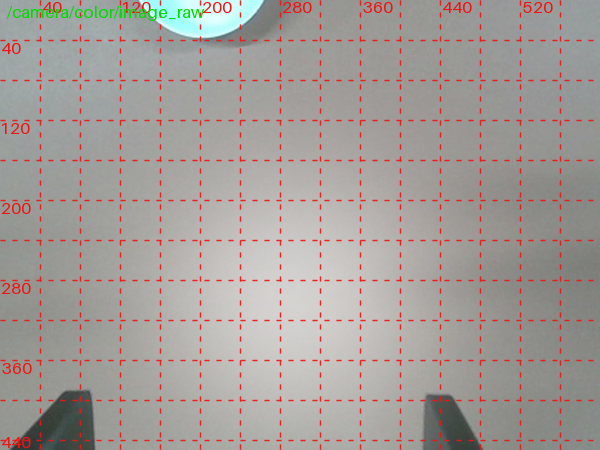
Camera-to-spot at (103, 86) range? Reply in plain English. 0.517 meters.
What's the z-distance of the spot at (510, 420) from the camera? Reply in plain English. It's 0.582 meters away.
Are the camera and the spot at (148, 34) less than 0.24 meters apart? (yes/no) No
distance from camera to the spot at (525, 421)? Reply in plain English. About 0.582 meters.
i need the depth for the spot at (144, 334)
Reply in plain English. Maybe 0.579 meters.
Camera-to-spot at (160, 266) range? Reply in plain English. 0.559 meters.
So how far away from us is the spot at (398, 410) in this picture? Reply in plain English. Somewhere near 0.586 meters.
